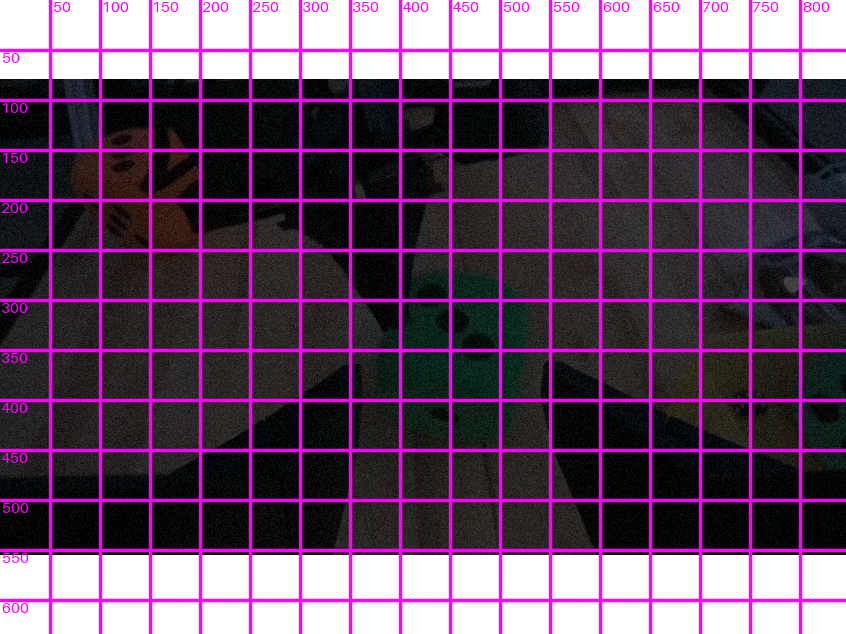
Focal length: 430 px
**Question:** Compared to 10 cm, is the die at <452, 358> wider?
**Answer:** no

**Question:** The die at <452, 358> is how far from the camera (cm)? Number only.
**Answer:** 22.3

